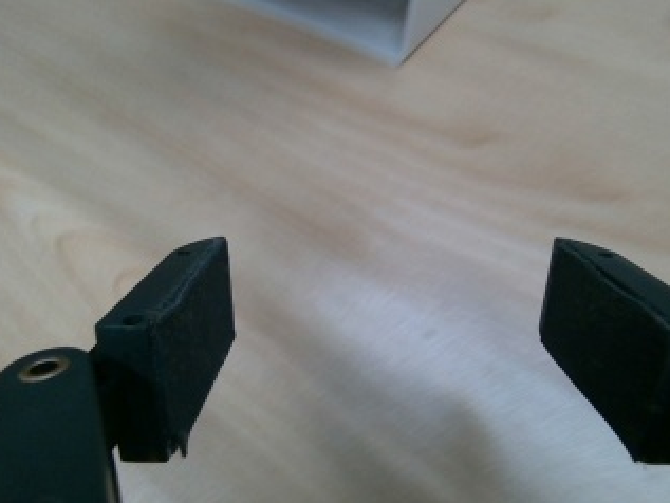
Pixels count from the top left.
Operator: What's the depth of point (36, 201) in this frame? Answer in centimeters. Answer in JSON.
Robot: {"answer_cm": 17.1}
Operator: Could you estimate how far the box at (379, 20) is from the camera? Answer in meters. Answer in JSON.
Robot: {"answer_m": 0.226}
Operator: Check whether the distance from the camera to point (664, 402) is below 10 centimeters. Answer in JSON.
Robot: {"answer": true}
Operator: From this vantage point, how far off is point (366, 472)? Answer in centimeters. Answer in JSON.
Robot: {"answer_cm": 11.8}
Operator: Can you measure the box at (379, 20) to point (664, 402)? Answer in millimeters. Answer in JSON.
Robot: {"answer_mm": 212}
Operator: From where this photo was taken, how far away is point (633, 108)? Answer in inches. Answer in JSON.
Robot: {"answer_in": 7.5}
